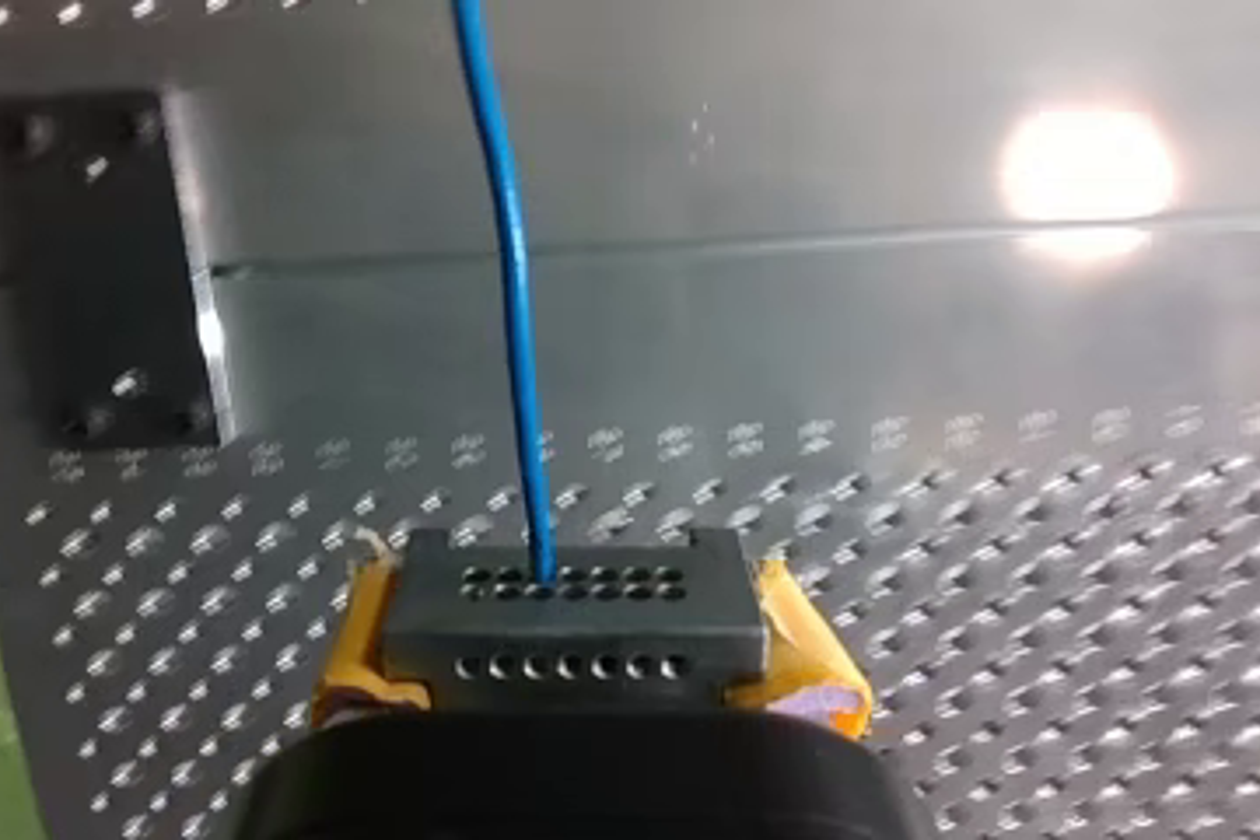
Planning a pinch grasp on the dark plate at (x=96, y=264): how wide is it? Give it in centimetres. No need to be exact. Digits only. 5
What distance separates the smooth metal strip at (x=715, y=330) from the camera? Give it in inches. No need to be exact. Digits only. 12
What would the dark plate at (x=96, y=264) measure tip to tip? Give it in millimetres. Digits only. 96
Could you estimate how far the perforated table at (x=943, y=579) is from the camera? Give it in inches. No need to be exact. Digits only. 12
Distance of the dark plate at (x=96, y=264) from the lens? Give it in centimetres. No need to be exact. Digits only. 29
